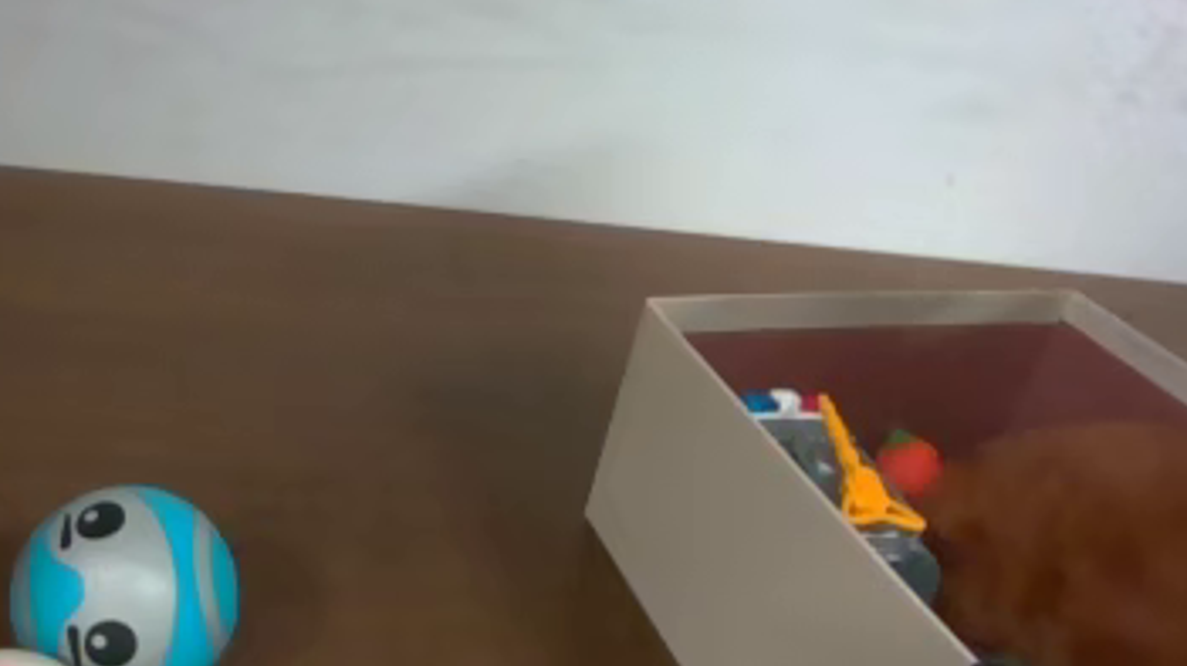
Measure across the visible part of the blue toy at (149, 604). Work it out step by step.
Actual size ≈ 5.5 cm
Endpoints: (40, 527), (217, 652)
Size in pixels = √((217 − 40)² + (652 − 527)²) = 217 px
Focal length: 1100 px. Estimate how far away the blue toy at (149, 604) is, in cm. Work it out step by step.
Distance = focal length × actual size ÷ size in pixels = 1100 × 5.5 ÷ 217 = 27.9 cm
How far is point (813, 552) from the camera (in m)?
0.28
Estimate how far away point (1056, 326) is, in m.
0.40
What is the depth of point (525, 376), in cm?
48.8
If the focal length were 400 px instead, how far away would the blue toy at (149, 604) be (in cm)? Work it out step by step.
Distance = focal length × actual size ÷ size in pixels = 400 × 5.5 ÷ 217 = 10.1 cm
